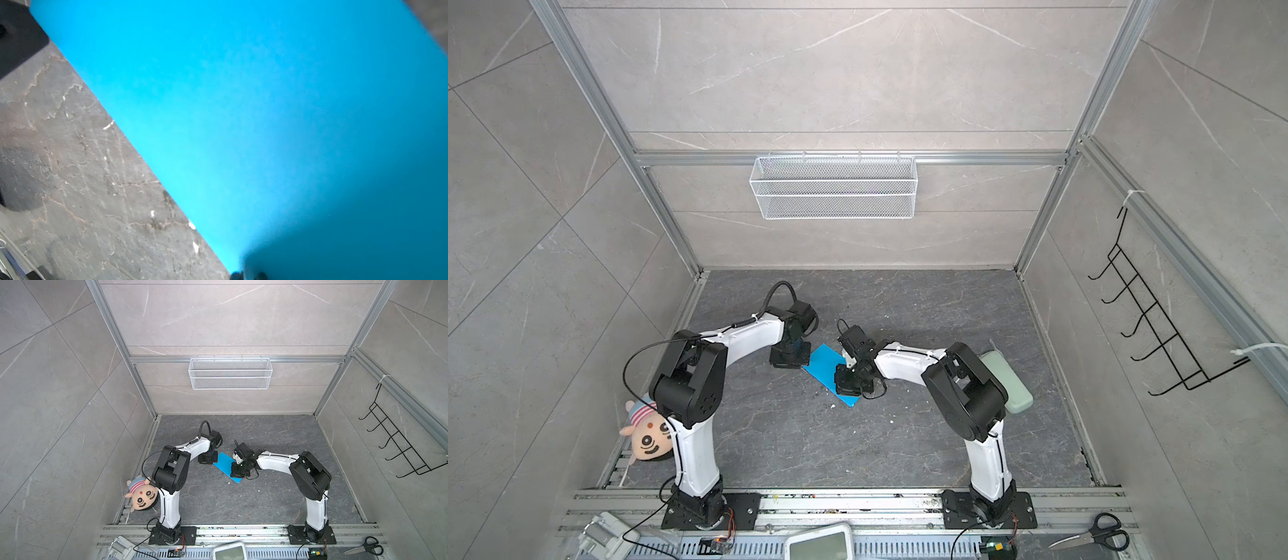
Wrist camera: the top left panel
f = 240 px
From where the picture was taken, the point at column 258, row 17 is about 6 centimeters away.
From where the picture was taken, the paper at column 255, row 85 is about 7 centimeters away.
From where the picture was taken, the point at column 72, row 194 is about 19 centimeters away.
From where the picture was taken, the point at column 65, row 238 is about 23 centimeters away.
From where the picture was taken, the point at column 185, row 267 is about 12 centimeters away.
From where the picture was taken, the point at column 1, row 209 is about 38 centimeters away.
